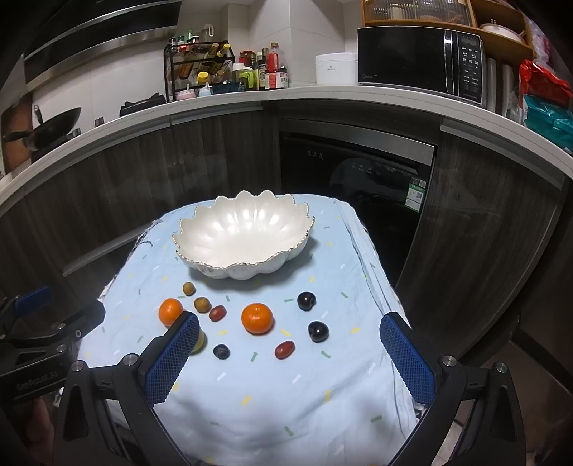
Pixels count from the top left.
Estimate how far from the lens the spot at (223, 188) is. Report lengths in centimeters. Approximately 80.8 centimeters
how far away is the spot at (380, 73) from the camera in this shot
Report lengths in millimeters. Approximately 509 millimeters
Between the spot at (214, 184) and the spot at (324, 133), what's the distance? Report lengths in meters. Approximately 0.441 meters
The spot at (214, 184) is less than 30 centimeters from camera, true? No
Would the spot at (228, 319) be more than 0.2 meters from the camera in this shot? Yes
